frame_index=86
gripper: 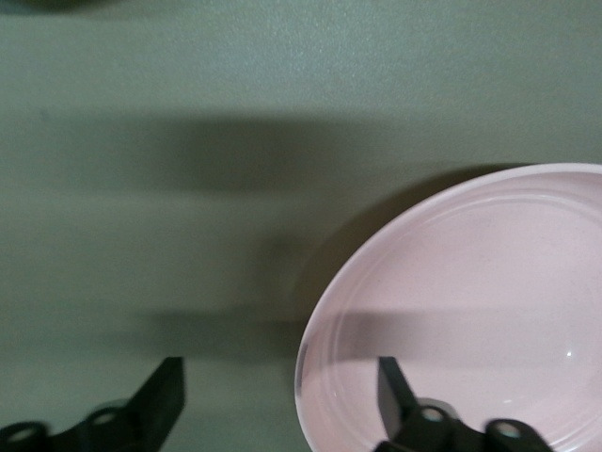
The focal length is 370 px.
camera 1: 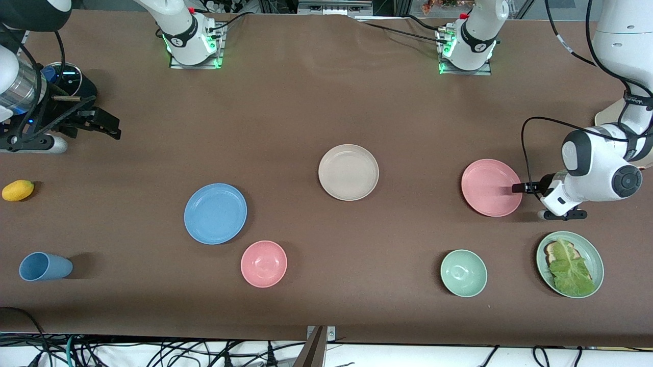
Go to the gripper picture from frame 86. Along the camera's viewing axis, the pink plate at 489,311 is 6.9 in out.
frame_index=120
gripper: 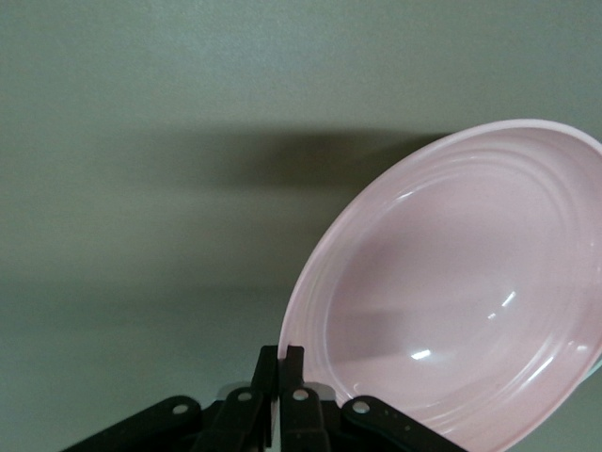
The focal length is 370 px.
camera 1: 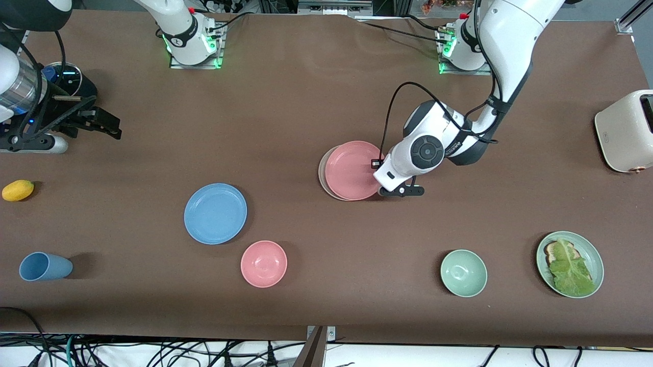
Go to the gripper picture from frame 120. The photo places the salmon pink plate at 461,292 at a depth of 6.9 in.
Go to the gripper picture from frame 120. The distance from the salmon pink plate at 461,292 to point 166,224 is 6.3 in.
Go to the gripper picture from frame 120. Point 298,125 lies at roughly 7.5 in from the camera.
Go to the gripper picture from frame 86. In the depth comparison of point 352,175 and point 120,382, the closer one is point 352,175.
